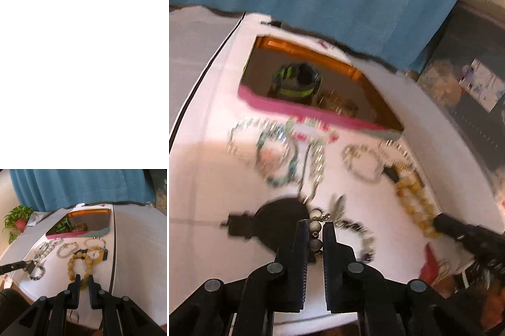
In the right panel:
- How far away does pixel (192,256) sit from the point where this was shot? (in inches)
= 3.7
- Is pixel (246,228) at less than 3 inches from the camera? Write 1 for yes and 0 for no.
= 0
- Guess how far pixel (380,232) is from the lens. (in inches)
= 7.2
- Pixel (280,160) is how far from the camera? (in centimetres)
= 17.9
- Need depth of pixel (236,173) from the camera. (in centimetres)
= 14.8
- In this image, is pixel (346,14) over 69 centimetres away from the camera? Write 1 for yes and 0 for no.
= 0
